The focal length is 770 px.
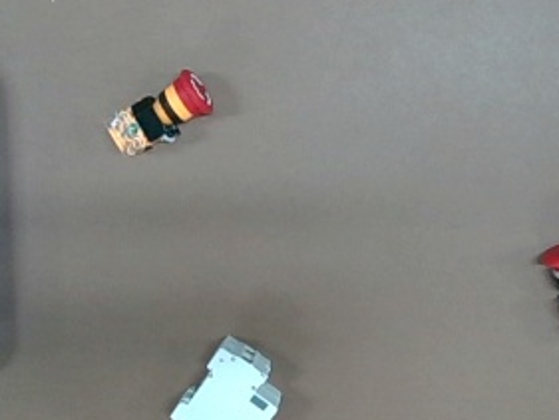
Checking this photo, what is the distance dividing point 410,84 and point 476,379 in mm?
245

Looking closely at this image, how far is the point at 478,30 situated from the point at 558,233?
0.563ft

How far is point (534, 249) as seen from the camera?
0.60 metres

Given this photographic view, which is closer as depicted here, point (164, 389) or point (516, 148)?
point (516, 148)

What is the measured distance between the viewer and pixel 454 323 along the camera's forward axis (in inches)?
24.33

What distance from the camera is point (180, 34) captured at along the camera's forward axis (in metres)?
0.61

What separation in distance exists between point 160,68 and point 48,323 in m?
0.23

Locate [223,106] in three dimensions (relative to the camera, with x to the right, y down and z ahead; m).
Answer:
(-0.044, -0.082, 0.613)

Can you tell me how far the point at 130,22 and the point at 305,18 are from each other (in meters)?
0.14

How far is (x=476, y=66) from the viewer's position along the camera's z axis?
589 millimetres

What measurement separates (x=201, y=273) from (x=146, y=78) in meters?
0.16

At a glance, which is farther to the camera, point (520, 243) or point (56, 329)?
point (56, 329)

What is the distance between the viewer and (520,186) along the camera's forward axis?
0.60m

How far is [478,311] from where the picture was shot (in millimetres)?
614

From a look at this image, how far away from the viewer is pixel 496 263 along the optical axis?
0.61 m

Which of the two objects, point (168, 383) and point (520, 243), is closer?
point (520, 243)

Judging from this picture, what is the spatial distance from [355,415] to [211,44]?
0.32m

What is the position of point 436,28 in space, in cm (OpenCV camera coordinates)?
(12.1, -14.0, 58.9)

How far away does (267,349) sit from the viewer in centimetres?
63.7

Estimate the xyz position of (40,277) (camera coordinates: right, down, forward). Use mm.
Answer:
(-197, 56, 648)

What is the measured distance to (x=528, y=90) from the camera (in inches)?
23.14
